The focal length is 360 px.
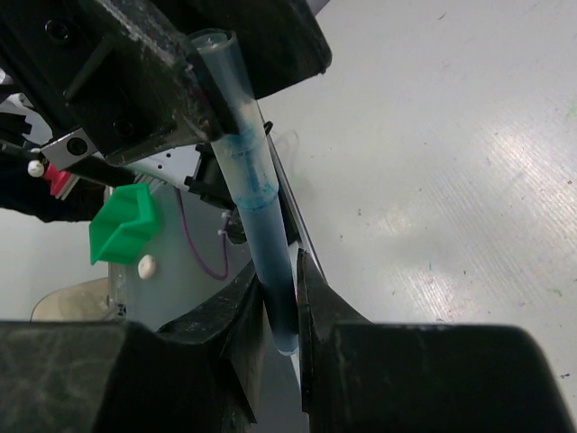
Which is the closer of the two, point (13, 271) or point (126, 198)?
point (126, 198)

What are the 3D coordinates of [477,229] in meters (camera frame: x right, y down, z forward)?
(0.190, 0.015, 0.369)

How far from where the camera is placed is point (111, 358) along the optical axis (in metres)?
0.032

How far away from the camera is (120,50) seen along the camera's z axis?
0.231 feet

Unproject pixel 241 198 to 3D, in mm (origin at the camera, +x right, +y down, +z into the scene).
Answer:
(-14, -4, 88)

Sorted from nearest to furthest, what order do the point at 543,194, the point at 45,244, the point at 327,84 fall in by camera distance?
1. the point at 543,194
2. the point at 327,84
3. the point at 45,244

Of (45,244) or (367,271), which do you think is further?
(45,244)

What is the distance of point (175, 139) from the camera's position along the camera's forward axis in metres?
0.072

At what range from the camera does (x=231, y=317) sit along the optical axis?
8.1 centimetres

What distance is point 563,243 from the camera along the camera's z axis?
0.318 metres

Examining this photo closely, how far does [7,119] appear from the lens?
0.381 meters

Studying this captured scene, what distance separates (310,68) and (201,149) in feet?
1.399

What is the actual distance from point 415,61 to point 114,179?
2.577 feet

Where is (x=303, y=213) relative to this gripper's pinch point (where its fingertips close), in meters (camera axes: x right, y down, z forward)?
(0.017, -0.021, 0.385)

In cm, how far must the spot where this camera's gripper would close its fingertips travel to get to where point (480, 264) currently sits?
28.6

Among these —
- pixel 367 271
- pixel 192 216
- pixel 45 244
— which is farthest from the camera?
pixel 45 244

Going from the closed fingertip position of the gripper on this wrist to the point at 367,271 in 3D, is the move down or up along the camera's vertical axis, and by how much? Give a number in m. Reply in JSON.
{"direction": "down", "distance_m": 0.052}

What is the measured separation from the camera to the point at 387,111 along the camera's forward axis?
1.585 ft

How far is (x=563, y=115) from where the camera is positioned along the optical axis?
344mm

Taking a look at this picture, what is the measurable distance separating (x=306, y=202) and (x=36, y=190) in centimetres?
135.1

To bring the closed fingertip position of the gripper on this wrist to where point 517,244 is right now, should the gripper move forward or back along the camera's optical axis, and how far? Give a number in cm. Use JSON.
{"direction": "forward", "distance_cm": 19.2}

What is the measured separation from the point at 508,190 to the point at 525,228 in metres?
0.043

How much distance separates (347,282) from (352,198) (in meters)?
0.113

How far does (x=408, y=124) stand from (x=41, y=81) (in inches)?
16.33

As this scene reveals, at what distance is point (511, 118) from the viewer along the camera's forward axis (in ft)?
1.231

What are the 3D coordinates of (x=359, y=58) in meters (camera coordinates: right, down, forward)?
(0.098, -0.242, 0.544)

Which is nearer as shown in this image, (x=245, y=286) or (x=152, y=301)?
(x=245, y=286)
